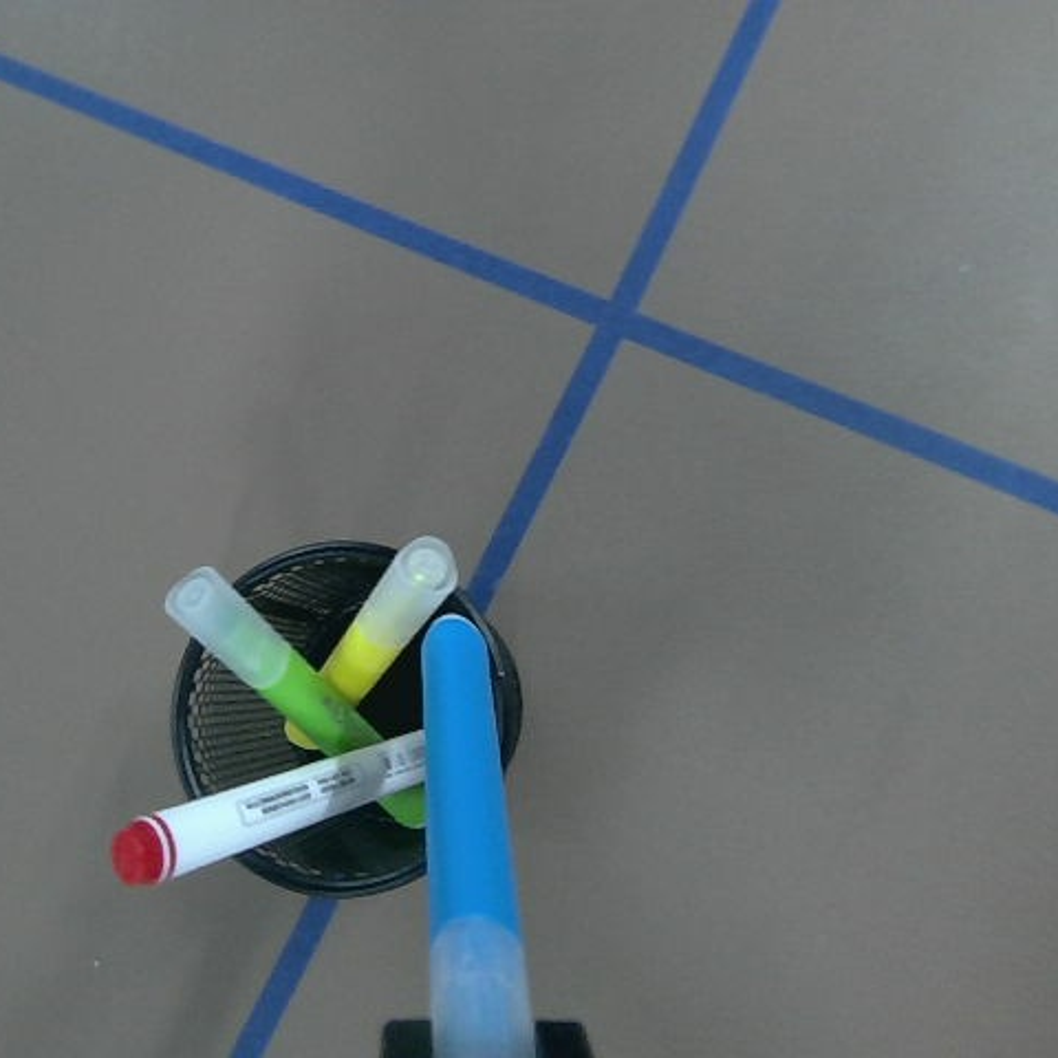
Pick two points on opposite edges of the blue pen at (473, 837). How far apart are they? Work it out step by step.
True span ≈ 1.4 cm
Opposite edges: (429, 842), (508, 834)
Span in pixels = √((508 − 429)² + (842 − 834)²) = 79 px
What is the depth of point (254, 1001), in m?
0.358
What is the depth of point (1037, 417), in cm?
34.0
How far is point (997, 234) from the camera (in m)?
0.351
